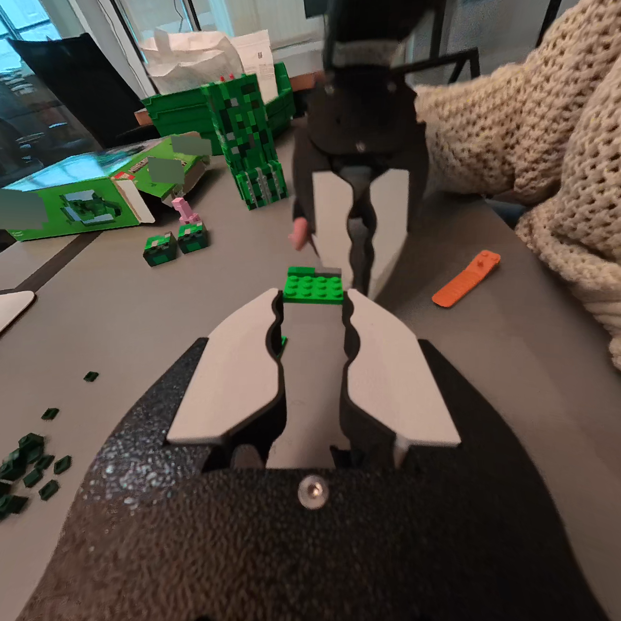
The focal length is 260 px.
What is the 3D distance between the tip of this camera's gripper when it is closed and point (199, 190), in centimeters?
46.4

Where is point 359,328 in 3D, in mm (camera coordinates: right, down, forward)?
(19, 7, 99)

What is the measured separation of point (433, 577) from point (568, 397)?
16.7 centimetres

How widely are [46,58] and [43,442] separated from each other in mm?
1513

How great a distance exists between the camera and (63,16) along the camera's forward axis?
9.077 feet

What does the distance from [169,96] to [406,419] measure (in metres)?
0.77

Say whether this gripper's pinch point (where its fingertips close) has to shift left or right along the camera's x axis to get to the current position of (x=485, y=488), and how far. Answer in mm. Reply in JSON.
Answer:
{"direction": "right", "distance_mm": 35}

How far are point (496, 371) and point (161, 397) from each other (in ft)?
0.61

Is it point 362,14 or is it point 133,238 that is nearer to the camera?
point 362,14

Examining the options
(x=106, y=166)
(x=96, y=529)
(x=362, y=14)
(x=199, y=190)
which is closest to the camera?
(x=96, y=529)

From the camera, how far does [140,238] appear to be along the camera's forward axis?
1.293 ft

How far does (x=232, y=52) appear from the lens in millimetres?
482

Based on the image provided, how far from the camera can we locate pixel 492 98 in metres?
0.24

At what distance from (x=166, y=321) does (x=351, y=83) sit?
24.6cm

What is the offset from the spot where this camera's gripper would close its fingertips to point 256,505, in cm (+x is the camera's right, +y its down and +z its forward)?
(-1.1, 4.5, -9.6)

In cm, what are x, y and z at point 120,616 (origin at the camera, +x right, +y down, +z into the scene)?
(-2.7, 4.3, 3.6)

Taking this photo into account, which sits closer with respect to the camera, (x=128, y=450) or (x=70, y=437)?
(x=128, y=450)

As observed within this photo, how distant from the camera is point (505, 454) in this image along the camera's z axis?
60 millimetres

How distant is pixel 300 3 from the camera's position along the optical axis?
288.2 centimetres

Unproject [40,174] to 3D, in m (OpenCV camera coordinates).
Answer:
(-0.491, -0.248, 0.473)

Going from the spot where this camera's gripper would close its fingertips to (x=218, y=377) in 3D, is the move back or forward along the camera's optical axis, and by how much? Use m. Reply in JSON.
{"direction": "back", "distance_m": 0.066}

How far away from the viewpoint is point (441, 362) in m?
0.08

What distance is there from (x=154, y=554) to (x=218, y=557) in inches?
0.41

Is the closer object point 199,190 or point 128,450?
point 128,450

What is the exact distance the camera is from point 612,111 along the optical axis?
0.448 ft

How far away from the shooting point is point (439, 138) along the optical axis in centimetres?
26.3

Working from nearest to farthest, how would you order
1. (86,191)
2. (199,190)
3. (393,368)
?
(393,368) < (86,191) < (199,190)
